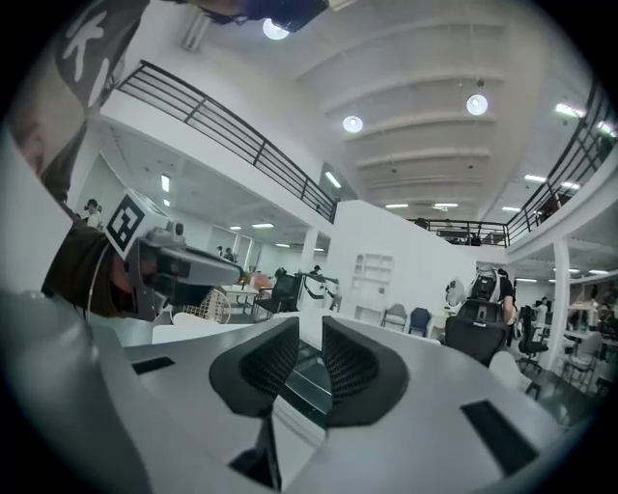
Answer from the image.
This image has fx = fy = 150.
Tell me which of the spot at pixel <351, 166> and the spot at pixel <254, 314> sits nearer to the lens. The spot at pixel <254, 314>
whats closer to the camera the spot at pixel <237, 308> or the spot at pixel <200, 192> The spot at pixel <237, 308>
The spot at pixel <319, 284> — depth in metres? 3.1 meters
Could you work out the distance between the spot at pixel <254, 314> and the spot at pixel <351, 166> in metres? 5.7 meters
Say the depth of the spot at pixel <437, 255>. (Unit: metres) 2.8 meters
